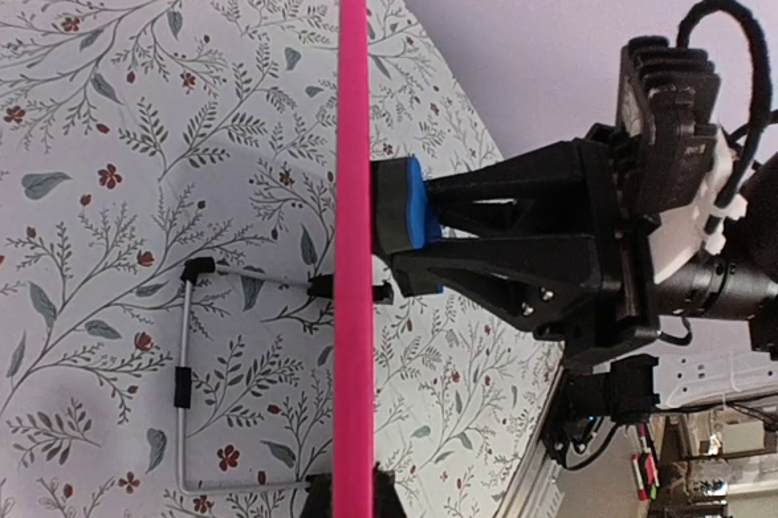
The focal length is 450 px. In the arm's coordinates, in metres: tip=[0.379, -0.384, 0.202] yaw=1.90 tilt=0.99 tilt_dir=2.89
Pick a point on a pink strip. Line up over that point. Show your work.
Pink strip: at (351, 293)
Where the gripper would land: (141, 432)
Error right in the picture: about -0.022 m (measured parallel to the ground, though from here the point appears right of the landing spot)
Error up in the picture: about 0.037 m
Picture right, in the arm's axes = (cos(yaw), sin(yaw)) = (cos(1.90), sin(1.90)) = (-0.323, 0.946)
Picture up, in the arm's axes = (-sin(yaw), cos(yaw)) = (-0.946, -0.323)
Move = error right * picture right + error up * picture up = -0.022 * (-0.323, 0.946) + 0.037 * (-0.946, -0.323) = (-0.028, -0.033) m
New position = tip + move = (0.379, -0.384) + (-0.028, -0.033) = (0.351, -0.417) m
Distance to move = sqrt((-0.028)^2 + (-0.033)^2) = 0.043 m
Lined up already (within 0.02 m)? 0.043 >= 0.02, so no
